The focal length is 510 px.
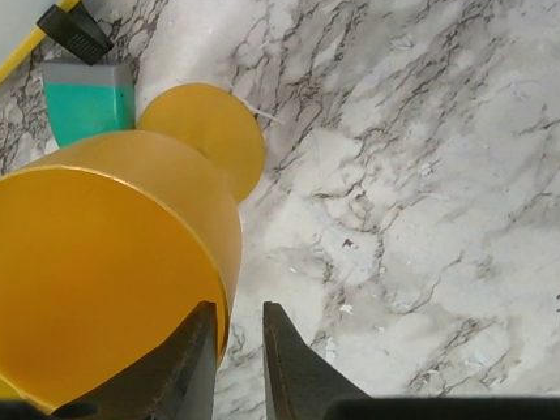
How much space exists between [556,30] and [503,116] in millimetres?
45

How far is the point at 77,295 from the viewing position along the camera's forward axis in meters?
0.181

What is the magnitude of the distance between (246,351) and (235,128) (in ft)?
0.511

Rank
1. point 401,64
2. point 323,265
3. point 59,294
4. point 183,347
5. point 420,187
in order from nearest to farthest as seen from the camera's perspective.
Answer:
1. point 183,347
2. point 59,294
3. point 401,64
4. point 420,187
5. point 323,265

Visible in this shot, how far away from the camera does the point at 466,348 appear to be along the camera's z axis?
1.091ft

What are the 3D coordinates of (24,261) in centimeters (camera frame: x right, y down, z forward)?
(-8.4, 1.7, 16.3)

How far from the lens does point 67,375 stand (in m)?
0.165

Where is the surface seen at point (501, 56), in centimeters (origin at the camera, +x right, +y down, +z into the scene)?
(11.1, -7.6, 26.4)

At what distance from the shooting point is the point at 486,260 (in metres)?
0.307

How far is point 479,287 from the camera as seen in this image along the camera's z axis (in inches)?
12.39

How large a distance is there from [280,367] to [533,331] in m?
0.286

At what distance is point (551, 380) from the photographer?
0.337 metres

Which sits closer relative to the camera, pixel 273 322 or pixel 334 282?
pixel 273 322

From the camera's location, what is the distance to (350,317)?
0.330 metres

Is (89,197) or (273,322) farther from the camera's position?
(89,197)

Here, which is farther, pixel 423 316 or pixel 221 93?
pixel 423 316

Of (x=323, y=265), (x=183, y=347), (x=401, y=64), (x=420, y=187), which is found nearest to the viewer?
(x=183, y=347)

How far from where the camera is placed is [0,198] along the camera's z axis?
14.6 cm

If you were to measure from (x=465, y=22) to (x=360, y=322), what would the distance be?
0.604 ft

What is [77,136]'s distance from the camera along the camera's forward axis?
0.275 meters

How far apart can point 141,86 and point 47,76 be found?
48 millimetres

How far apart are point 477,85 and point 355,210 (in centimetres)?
9.2

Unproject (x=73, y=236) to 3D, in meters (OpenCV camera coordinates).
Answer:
(-0.073, 0.009, 0.177)
